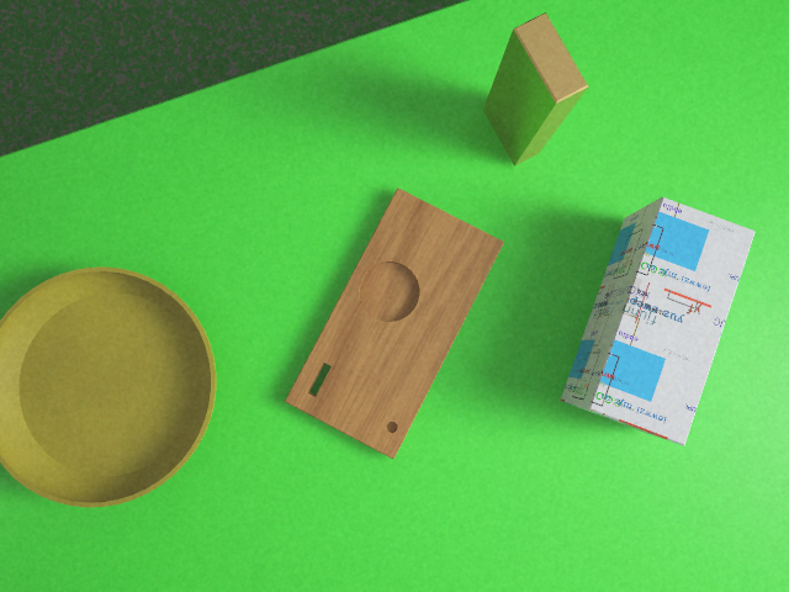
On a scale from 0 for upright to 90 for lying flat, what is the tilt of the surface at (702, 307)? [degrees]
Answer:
approximately 90 degrees
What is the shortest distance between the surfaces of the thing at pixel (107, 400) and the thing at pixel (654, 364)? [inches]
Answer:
approximately 8 inches
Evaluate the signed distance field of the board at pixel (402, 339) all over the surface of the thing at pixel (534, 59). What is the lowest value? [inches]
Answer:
approximately 2 inches
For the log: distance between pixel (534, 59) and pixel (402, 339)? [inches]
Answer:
approximately 7 inches
